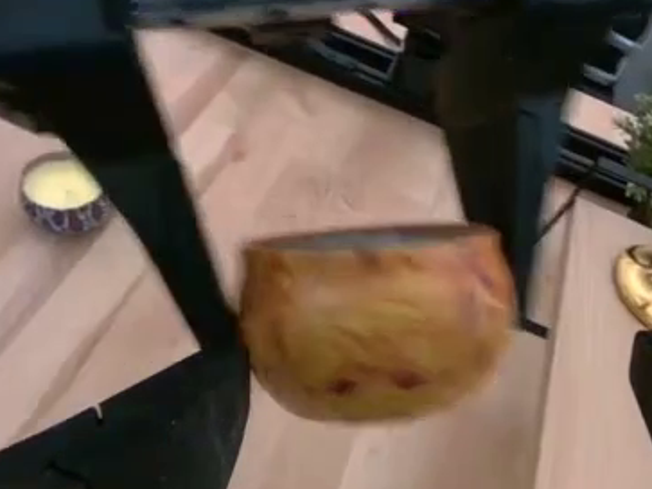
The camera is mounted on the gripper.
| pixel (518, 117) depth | 12.3 cm. |
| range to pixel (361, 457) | 39.3 cm. |
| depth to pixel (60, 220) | 44.1 cm. |
